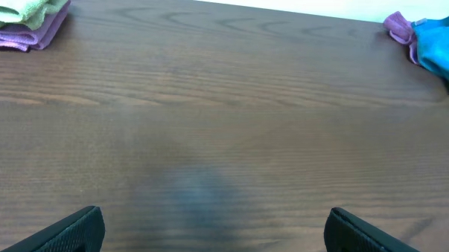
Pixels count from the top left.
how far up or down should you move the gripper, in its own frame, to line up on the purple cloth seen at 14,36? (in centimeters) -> 5.0 centimeters up
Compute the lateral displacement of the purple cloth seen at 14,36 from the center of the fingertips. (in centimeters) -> 25.7 centimeters left
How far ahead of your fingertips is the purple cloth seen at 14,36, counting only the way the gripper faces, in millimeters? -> 262 millimeters
